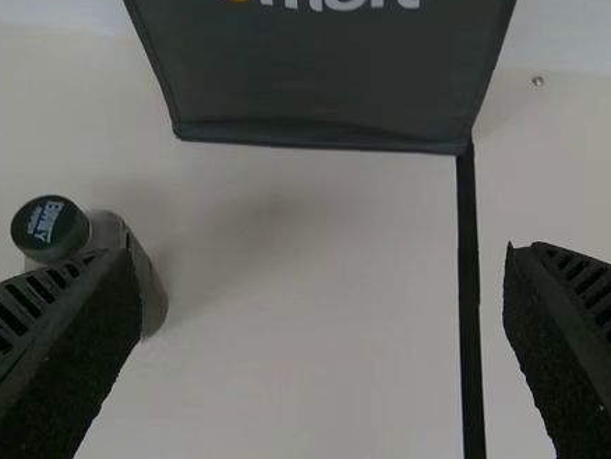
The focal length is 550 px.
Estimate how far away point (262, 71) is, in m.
0.458
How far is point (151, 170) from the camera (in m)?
0.534
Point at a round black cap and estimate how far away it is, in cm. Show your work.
Position in the image: (48, 229)
Endpoints: (25, 254), (75, 205)
Apparent size = √((75 − 25)² + (254 − 205)²) = 70 px
Real size ≈ 3.9 cm
Depth = focal length × real size ÷ apparent size = 550 × 3.9 ÷ 70 = 30.6 cm
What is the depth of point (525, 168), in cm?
56.1
